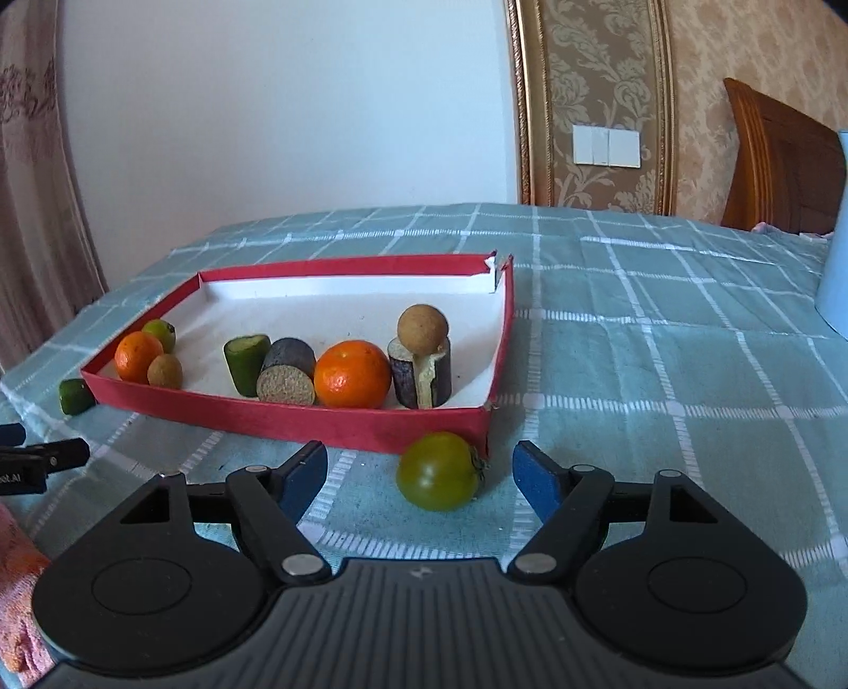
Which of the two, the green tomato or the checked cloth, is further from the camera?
The checked cloth
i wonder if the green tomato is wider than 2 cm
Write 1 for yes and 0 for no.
1
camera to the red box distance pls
About 19.5 cm
